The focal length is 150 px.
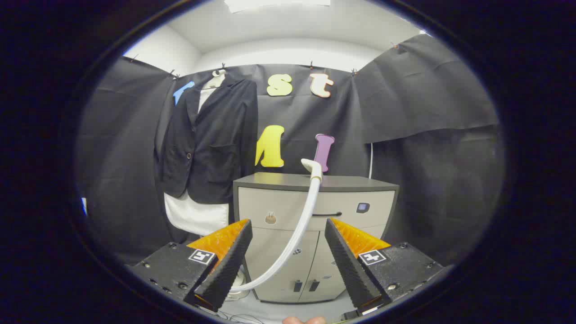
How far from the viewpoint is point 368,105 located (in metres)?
0.93

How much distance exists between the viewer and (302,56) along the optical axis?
1072mm

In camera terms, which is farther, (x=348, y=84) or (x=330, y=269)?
(x=348, y=84)

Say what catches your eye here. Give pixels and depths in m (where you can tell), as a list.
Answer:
- white hose (300, 229)
- jacket (209, 141): 0.472 m
- cabinet (315, 212)
- floor (279, 310)
- white shirt (195, 216): 0.439 m

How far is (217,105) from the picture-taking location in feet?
1.60

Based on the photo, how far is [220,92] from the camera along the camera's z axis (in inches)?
19.43

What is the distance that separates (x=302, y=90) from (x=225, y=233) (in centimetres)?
124.1

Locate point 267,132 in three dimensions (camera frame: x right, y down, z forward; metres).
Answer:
(-0.179, -0.262, 1.031)

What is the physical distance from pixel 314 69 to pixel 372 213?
141.2 centimetres

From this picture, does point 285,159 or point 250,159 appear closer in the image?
point 250,159

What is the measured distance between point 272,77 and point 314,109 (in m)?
0.52

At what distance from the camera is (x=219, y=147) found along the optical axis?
0.48m

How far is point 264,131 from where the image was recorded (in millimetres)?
1028

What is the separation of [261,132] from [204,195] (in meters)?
0.70

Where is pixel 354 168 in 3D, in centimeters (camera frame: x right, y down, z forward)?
(49.2, 4.3, 107.4)

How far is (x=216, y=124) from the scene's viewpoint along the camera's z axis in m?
0.49

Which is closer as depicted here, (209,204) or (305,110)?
(209,204)

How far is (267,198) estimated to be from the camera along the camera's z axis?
39.5cm
